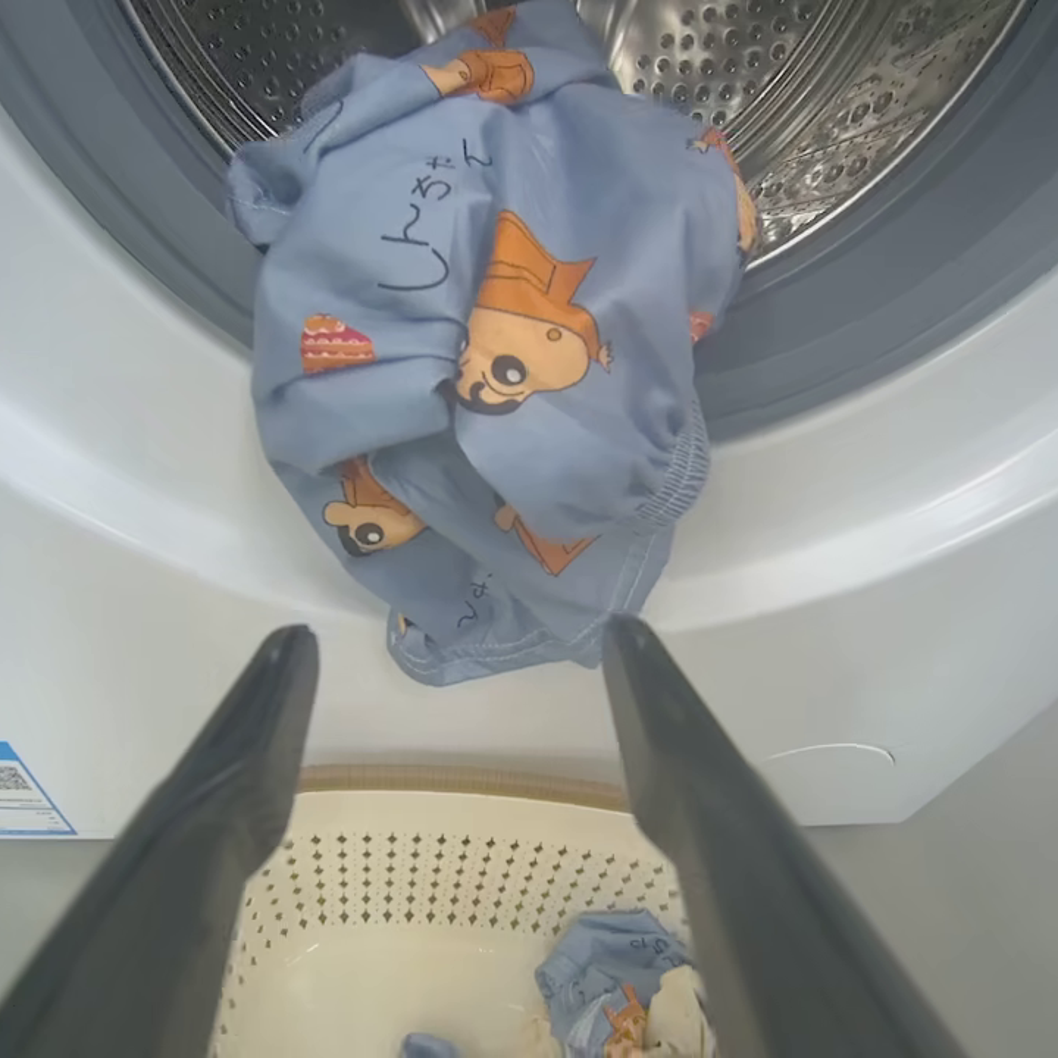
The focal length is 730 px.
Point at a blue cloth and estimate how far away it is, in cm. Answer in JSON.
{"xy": [497, 215], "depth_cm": 16.8}
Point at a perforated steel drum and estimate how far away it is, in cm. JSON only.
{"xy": [829, 78], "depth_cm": 45.5}
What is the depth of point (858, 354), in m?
0.223
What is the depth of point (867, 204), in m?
0.247
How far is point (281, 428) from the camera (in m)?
0.189
